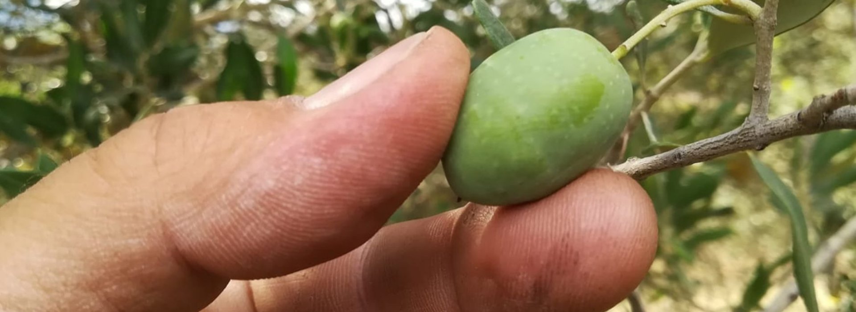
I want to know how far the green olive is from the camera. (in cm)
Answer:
11.0
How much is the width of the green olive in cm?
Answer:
1.7
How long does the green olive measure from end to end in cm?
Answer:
2.4
